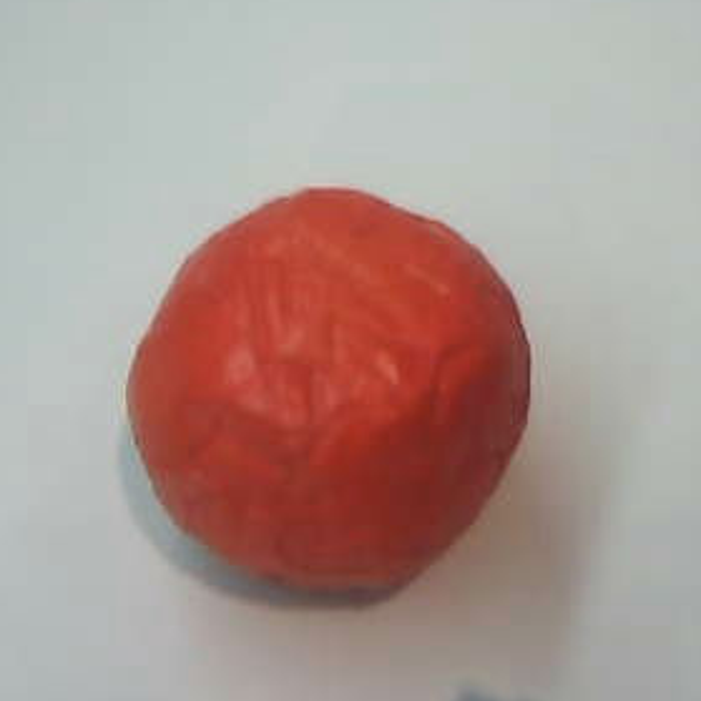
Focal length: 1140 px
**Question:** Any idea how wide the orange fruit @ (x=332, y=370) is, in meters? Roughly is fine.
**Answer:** 0.07 meters

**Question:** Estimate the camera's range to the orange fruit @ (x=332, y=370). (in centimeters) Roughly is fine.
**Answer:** 18 centimeters

